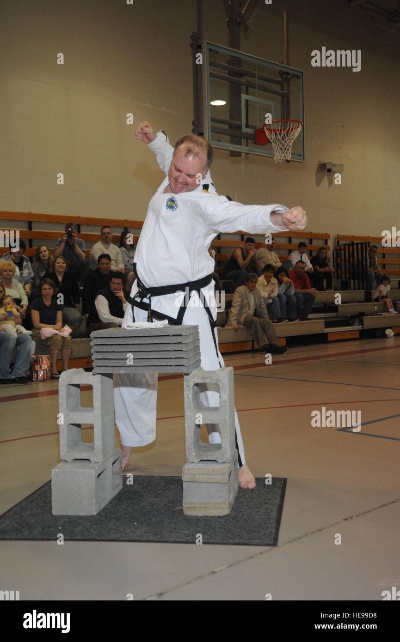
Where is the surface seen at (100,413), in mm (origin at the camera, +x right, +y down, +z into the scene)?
(-441, 407, 2521)

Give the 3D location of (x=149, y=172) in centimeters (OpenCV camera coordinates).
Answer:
(-86, -251, 965)

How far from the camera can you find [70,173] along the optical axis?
8656 millimetres

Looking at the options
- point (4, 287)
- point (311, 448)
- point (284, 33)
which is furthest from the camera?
point (284, 33)

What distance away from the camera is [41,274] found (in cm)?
752

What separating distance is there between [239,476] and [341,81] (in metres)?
12.4

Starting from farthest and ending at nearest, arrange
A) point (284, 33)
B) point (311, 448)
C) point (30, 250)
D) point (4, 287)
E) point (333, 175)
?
point (333, 175) → point (284, 33) → point (30, 250) → point (4, 287) → point (311, 448)

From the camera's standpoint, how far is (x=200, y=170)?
102 inches

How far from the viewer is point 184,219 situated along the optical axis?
258 cm

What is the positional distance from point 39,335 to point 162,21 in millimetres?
6312

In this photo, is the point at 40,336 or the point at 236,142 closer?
the point at 40,336

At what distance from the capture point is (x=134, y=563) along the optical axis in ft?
6.31

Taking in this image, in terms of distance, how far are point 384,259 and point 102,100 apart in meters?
8.14

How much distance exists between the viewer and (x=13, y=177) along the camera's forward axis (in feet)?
26.3

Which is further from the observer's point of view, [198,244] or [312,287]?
[312,287]

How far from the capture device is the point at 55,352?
6.54m

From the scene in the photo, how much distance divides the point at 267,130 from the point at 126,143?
7.58ft

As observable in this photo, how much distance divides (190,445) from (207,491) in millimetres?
202

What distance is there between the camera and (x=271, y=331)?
849 centimetres

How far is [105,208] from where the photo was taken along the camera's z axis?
358 inches

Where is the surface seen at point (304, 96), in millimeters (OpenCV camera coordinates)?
(2216, -4761, 12109)

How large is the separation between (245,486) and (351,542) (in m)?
0.70
